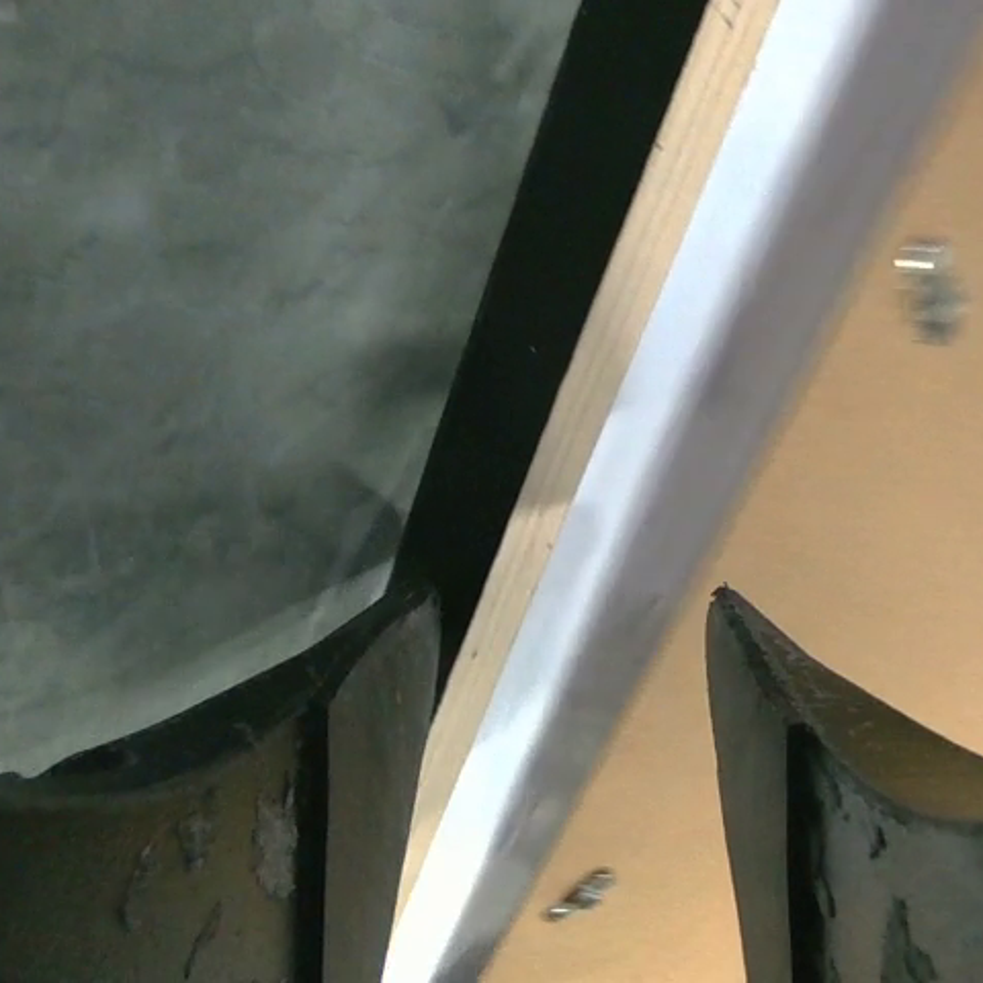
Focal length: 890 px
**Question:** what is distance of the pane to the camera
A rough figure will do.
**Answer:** Approximately 0.09 m

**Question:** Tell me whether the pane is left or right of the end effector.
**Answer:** Left

